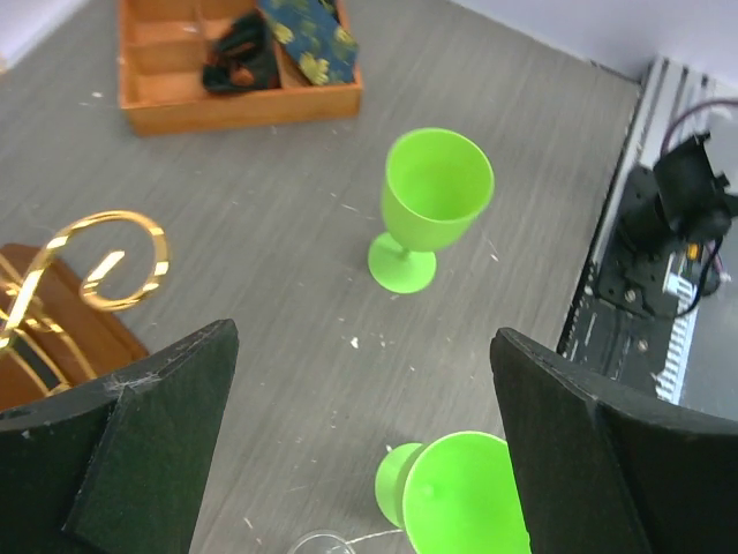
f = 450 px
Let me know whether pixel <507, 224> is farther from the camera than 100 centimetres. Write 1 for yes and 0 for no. 0
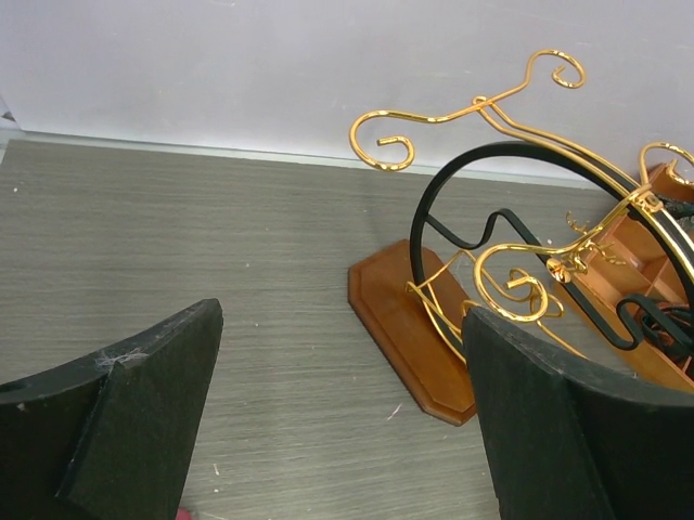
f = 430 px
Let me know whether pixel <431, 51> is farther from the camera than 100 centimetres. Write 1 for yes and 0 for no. 0
